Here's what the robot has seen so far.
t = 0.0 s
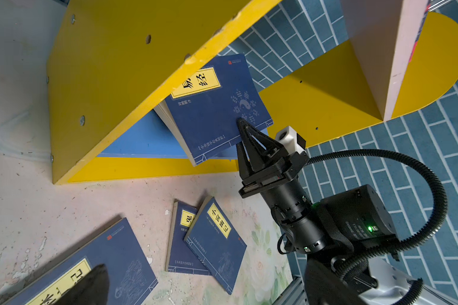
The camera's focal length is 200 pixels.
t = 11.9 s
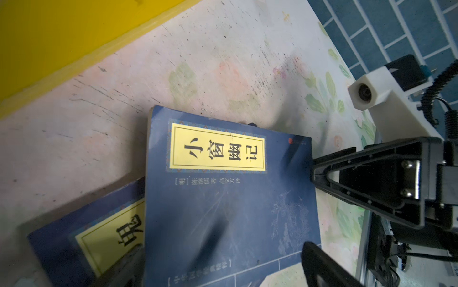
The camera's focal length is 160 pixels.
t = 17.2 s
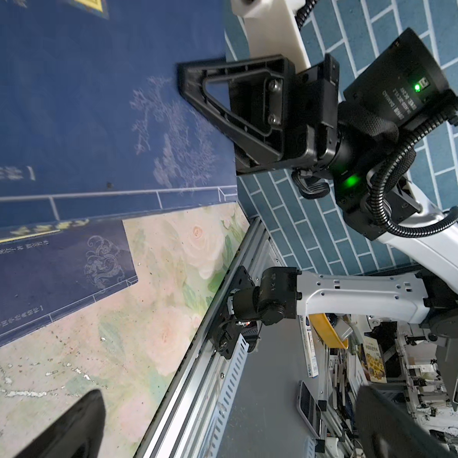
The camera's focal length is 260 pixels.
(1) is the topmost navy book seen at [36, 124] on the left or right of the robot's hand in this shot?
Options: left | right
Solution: left
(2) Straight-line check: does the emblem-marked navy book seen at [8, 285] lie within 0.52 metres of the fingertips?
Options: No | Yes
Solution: Yes
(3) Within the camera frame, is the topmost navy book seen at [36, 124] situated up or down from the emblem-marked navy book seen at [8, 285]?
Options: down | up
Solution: up
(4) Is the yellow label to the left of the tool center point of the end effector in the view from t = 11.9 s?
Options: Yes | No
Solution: Yes
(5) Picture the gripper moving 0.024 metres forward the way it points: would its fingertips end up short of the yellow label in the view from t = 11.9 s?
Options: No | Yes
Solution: Yes
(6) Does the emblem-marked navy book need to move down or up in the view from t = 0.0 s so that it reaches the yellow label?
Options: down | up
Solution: down
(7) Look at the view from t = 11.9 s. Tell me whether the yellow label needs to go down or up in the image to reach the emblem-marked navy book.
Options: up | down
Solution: down
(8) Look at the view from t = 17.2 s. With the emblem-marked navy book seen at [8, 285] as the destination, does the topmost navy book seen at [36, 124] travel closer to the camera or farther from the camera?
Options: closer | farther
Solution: farther
